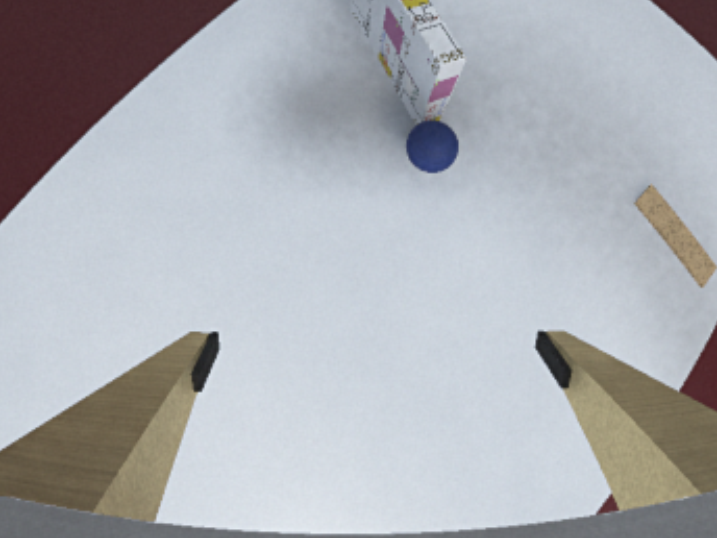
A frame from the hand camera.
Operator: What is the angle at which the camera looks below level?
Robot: 78°
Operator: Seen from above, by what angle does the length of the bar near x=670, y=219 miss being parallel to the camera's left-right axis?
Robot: 49°
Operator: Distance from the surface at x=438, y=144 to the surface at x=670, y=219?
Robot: 222 mm
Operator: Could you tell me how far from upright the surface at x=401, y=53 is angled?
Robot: 0°
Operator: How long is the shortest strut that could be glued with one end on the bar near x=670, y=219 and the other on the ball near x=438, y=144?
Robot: 165 mm
